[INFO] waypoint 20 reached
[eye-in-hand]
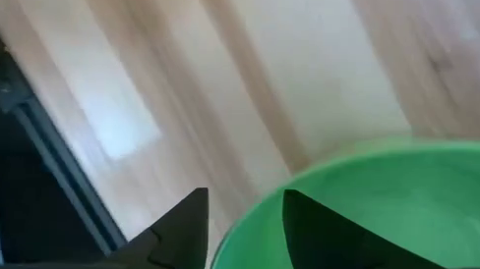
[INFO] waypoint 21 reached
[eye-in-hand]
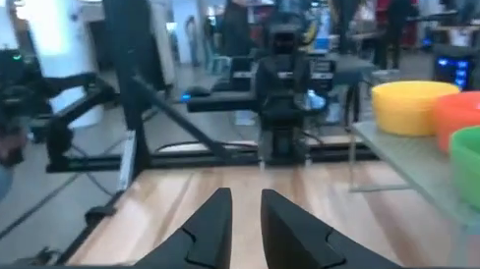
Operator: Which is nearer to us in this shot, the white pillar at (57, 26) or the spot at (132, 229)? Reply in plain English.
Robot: The spot at (132, 229).
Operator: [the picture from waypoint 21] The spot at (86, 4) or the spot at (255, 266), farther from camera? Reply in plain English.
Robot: Looks like the spot at (86, 4).
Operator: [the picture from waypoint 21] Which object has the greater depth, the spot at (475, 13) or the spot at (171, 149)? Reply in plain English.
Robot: The spot at (475, 13).
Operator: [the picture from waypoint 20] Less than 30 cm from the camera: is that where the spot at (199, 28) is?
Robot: Yes.
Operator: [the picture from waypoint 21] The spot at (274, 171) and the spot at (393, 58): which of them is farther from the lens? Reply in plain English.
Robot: The spot at (393, 58) sits farther back.
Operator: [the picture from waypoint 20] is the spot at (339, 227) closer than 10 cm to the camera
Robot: Yes.
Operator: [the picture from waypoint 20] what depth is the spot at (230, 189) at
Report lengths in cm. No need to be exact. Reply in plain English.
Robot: The depth is 13 cm.
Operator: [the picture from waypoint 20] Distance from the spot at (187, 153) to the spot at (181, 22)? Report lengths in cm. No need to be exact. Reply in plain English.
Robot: Close to 5 cm.
